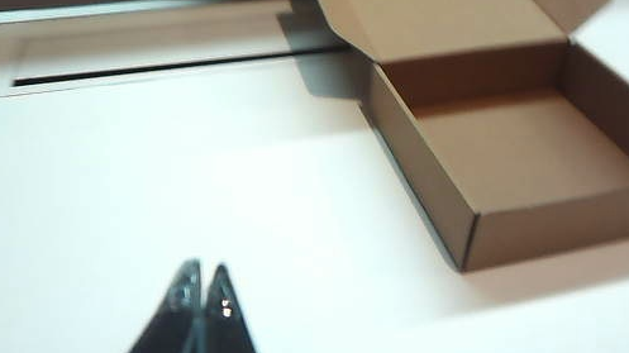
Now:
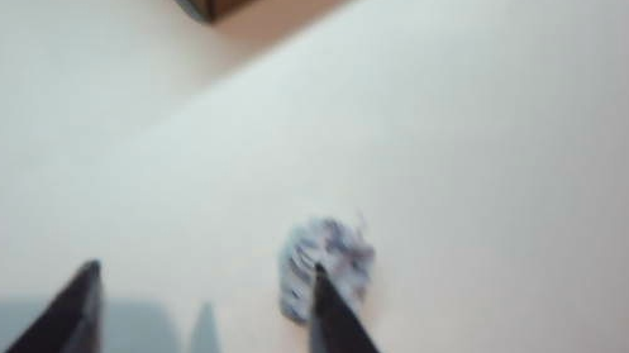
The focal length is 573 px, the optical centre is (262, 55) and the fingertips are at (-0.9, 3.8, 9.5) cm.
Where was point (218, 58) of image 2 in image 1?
[464, 300]
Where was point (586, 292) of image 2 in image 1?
out of view
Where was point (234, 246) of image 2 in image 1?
out of view
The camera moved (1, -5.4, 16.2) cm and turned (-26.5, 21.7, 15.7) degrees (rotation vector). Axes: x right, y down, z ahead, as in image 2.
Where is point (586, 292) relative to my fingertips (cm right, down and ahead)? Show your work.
Match in image 1: out of view, so can't triangulate
Depth by eye: about 23.7 cm
Right of the camera = (x - centre x) * depth / focal length = (586 - 262) * 23.7 / 573 = 13.4 cm
Down from the camera = (y - centre y) * depth / focal length = (292 - 55) * 23.7 / 573 = 9.8 cm
Offset = (right, down, depth) - fingertips = (13.4, 9.8, 23.7) - (-0.9, 3.8, 9.5) = (14.3, 6.0, 14.2) cm
Between the fingers? no
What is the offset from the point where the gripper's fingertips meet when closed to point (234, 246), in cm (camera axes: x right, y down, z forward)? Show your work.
Match in image 1: out of view, so can't triangulate
Depth by eye: about 23.8 cm
Right of the camera = (x - centre x) * depth / focal length = (234 - 262) * 23.8 / 573 = -1.2 cm
Down from the camera = (y - centre y) * depth / focal length = (246 - 55) * 23.8 / 573 = 7.9 cm
Offset = (right, down, depth) - fingertips = (-1.2, 7.9, 23.8) - (-0.9, 3.8, 9.5) = (-0.3, 4.1, 14.3) cm
Between the fingers? no
